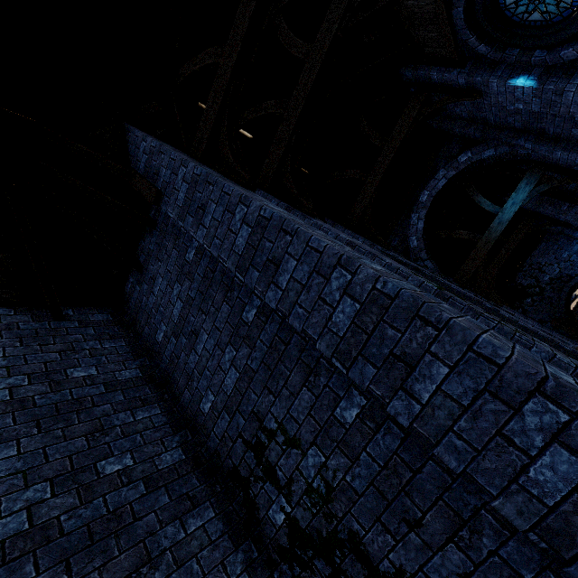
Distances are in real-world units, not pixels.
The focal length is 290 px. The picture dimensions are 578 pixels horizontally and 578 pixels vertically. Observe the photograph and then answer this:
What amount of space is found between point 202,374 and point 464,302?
141 inches

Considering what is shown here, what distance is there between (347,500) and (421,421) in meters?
1.22

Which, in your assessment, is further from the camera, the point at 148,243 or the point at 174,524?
the point at 148,243

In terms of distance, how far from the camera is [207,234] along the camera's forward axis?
3611 millimetres

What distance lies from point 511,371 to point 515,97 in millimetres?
8245

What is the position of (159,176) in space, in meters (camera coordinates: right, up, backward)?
(-2.00, 1.74, -4.47)

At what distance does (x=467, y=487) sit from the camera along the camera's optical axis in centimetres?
202

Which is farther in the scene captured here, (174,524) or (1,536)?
(174,524)

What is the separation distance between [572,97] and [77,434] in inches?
411

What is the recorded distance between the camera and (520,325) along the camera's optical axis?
17.9ft

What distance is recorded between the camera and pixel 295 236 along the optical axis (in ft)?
8.95

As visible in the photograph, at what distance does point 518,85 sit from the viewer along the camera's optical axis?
21.0 ft

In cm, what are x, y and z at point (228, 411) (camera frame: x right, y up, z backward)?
(-77, -154, -363)

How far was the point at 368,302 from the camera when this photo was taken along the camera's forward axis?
2.24 metres

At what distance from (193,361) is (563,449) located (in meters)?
3.85

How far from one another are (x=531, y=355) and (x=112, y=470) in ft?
13.8

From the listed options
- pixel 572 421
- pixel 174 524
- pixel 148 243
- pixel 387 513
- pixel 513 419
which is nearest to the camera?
pixel 572 421

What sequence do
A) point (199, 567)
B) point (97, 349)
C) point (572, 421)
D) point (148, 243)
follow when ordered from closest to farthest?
point (572, 421)
point (199, 567)
point (97, 349)
point (148, 243)

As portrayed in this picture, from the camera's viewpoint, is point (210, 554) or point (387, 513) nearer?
point (387, 513)

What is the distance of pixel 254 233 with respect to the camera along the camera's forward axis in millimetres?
3082

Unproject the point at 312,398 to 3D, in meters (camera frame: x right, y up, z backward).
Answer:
(0.23, -1.09, -2.86)

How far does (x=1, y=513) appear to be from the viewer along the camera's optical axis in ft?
8.40

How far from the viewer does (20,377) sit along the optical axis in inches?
146
